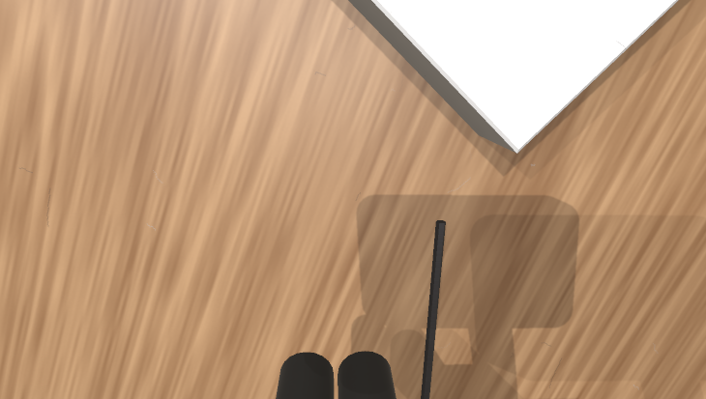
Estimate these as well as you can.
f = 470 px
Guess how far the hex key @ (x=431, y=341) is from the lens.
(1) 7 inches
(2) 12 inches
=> 1
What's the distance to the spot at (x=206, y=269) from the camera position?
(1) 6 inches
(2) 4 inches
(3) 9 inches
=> 1
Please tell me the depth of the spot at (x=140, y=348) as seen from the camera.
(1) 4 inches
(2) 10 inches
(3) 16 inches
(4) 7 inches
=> 4
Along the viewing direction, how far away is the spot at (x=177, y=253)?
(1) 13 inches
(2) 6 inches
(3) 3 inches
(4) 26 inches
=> 2
